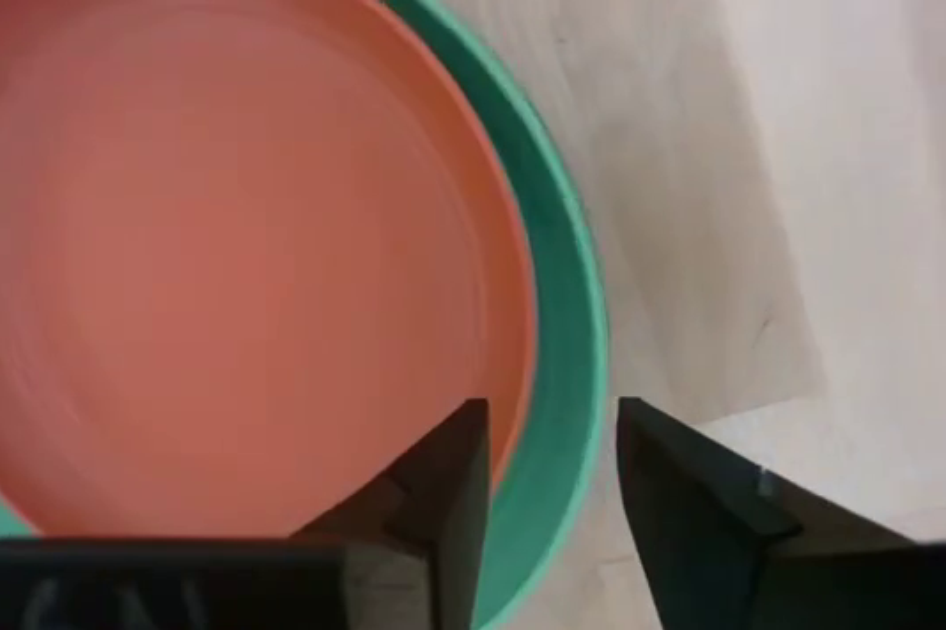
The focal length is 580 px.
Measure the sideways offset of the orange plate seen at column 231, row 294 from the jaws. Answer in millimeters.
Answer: Left: 96 mm
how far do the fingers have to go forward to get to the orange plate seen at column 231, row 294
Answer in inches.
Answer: 3.2 in
